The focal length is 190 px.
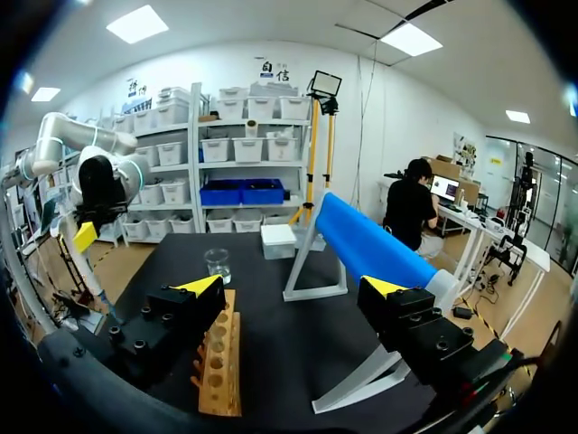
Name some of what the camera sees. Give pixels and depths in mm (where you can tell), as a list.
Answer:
- glass beaker (218, 264)
- rack (219, 363): 189 mm

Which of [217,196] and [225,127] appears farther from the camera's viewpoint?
[225,127]

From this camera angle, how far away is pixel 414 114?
2.40 metres

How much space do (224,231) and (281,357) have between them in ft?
6.12

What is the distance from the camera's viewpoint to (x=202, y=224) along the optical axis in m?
1.88

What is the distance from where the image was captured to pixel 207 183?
82.89 inches

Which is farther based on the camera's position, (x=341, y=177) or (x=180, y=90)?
(x=341, y=177)

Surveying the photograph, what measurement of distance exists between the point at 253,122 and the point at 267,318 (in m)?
1.57

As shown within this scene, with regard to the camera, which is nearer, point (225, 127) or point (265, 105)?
point (265, 105)

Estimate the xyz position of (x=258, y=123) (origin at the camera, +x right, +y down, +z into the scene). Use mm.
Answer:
(-328, -844, 1681)

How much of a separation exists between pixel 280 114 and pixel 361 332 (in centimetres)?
195.6

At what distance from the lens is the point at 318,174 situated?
242.2cm

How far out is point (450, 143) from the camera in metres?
2.69

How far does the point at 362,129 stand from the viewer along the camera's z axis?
91.84 inches

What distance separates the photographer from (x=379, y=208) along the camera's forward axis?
9.226ft

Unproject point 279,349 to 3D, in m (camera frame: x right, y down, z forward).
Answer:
(-0.026, 0.265, 0.296)

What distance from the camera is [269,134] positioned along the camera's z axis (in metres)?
1.70

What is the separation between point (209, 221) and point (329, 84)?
5.982 feet
